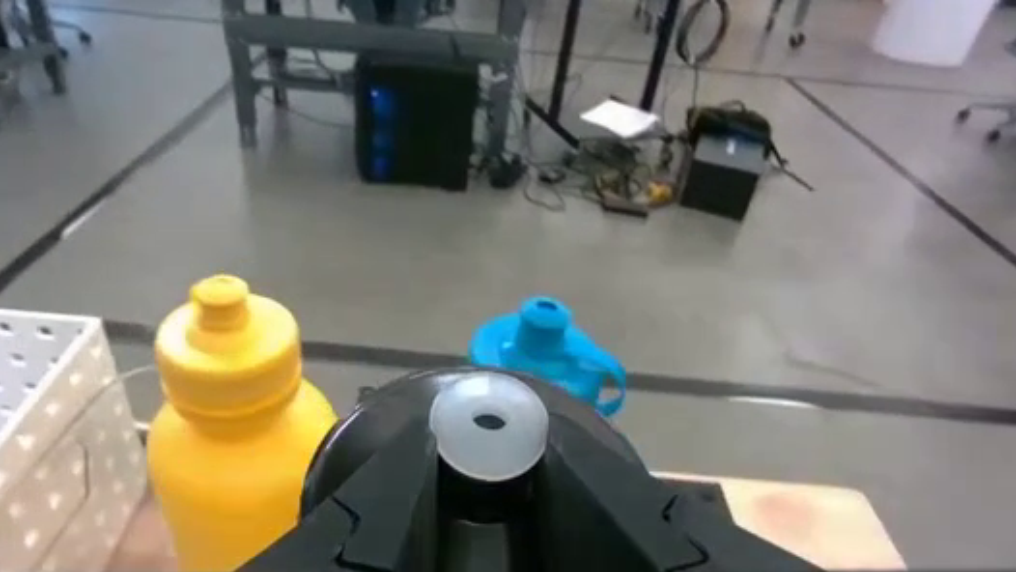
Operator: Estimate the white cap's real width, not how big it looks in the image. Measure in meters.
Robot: The width of the white cap is 0.018 m.
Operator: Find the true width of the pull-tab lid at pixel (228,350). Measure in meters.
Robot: The real width of the pull-tab lid at pixel (228,350) is roughly 0.046 m.
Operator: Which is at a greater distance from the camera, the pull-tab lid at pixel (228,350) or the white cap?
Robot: Between the pull-tab lid at pixel (228,350) and the white cap, the one lying at greater depth is the pull-tab lid.
